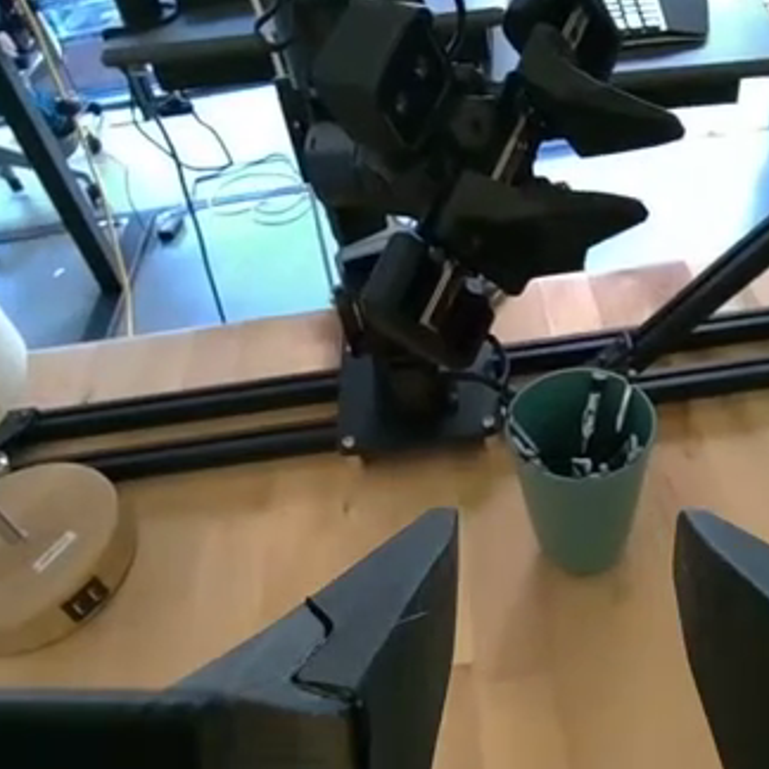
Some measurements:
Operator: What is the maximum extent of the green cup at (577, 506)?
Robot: 13.4 cm.
